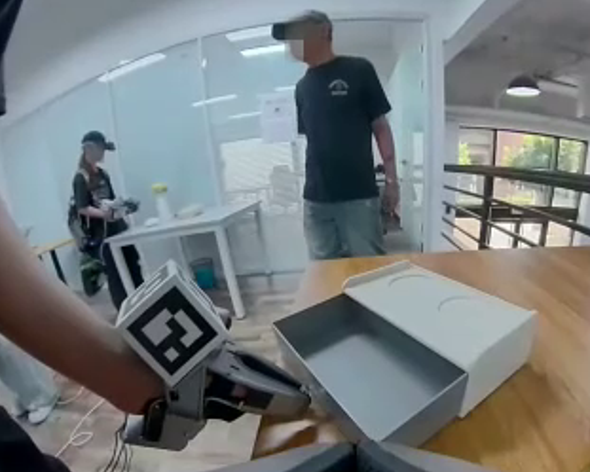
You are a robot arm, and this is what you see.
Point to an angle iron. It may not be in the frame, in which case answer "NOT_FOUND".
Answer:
NOT_FOUND
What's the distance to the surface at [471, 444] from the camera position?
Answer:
20.5 cm
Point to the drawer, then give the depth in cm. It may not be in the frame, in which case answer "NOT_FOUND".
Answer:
[367, 363], 35.6 cm
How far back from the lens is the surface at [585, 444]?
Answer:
14.9 cm
